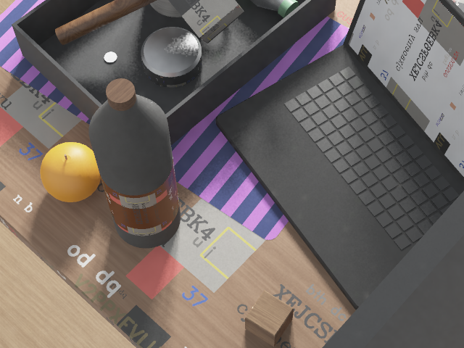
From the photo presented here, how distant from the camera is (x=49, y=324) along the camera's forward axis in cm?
210.5

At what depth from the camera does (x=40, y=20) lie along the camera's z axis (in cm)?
136.7

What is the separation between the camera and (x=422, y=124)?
1307mm

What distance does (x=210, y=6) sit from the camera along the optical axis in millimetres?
1273

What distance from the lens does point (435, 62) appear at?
123.5 centimetres

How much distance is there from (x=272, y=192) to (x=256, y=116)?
0.119 m

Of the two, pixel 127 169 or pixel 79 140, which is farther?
pixel 79 140

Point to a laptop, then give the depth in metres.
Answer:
(364, 139), 1.314 metres

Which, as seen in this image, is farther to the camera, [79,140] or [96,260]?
[79,140]

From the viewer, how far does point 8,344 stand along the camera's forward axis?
208.6cm

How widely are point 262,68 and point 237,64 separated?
7.8cm

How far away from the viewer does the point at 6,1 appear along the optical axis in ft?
8.238

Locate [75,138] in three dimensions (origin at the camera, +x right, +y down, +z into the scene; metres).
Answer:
(-0.216, -0.049, 1.337)

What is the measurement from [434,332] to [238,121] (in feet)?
1.445

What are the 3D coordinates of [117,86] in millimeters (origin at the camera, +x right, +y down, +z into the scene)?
(-119, -91, 1006)

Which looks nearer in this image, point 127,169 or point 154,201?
point 127,169

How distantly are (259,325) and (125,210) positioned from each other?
21.2 cm

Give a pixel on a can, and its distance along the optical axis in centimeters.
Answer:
(172,56), 135.0 centimeters

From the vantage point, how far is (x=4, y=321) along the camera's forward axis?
2109 millimetres
